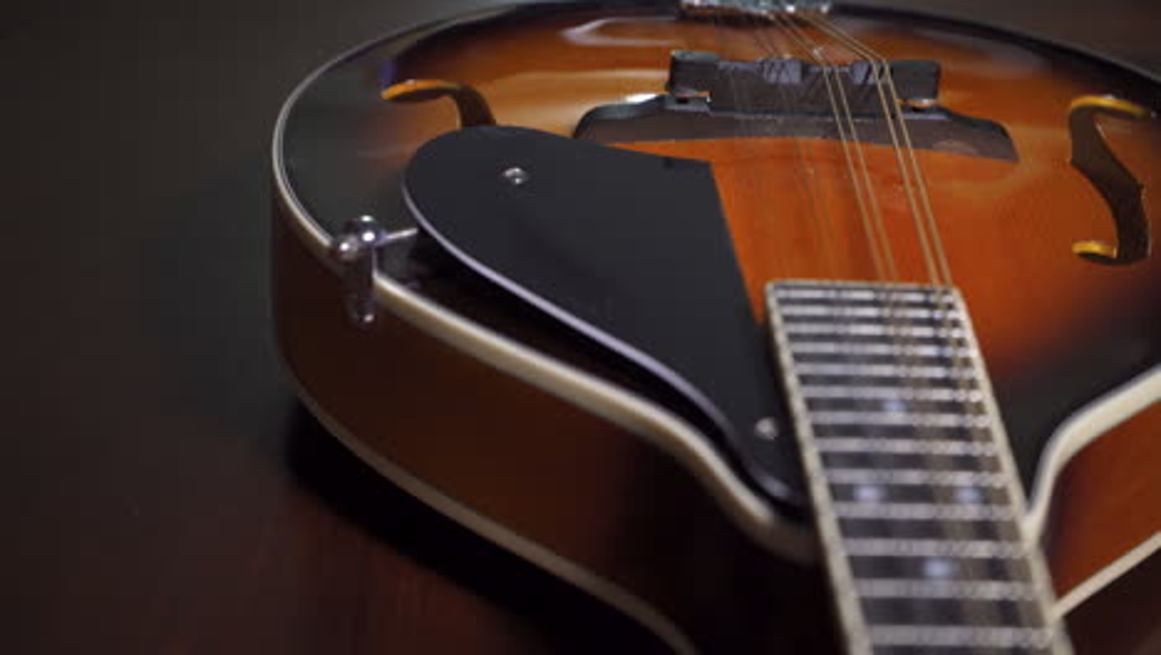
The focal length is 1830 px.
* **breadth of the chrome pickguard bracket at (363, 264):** 1.0 cm.
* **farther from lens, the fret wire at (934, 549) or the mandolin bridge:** The mandolin bridge.
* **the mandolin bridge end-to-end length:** 11.1 cm.
